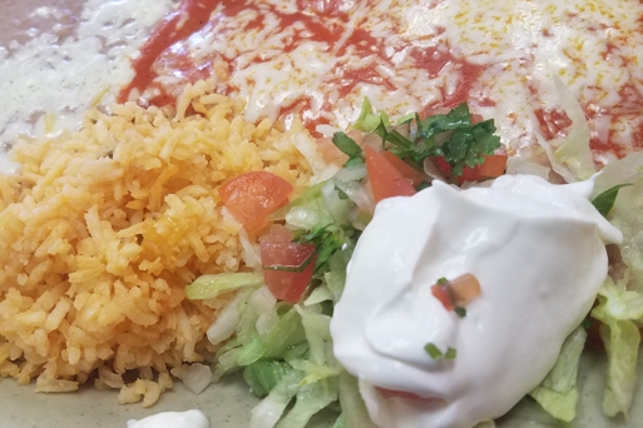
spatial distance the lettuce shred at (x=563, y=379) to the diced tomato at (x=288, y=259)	7 cm.
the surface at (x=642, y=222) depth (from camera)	23 cm.
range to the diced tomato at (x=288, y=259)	24 cm.
